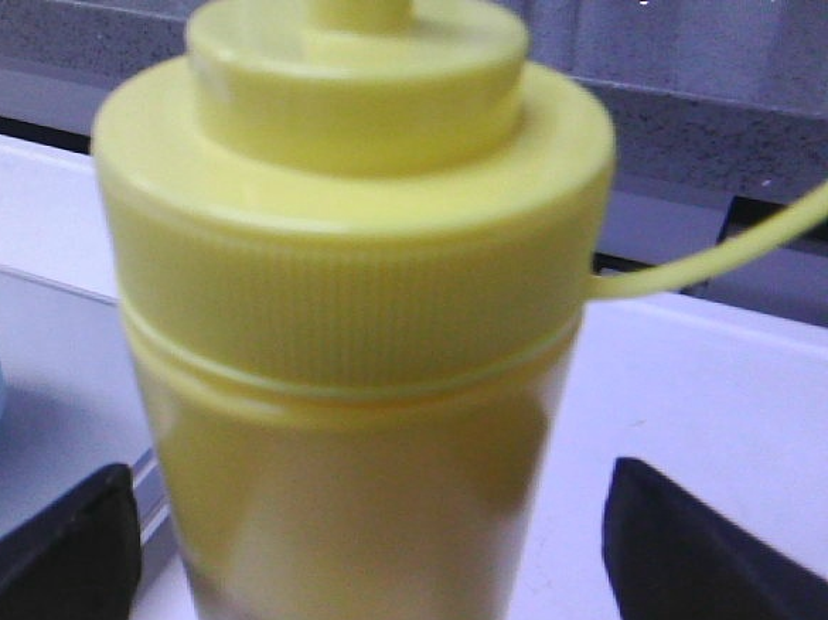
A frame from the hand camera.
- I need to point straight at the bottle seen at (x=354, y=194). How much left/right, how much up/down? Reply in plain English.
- Slide 0.5 centimetres to the left and 5.8 centimetres up.
